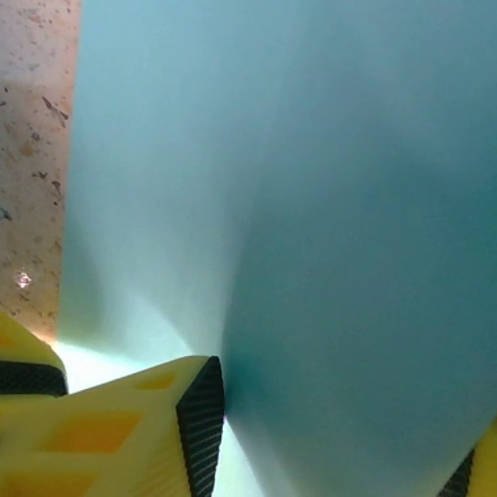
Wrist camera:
Is the paper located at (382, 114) at a distance of less than 0.082 metres from the tips of the gripper fingers? Answer yes or no.
yes
